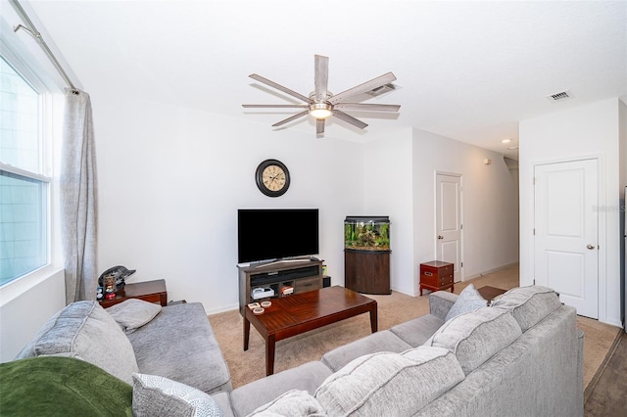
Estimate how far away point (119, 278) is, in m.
2.662
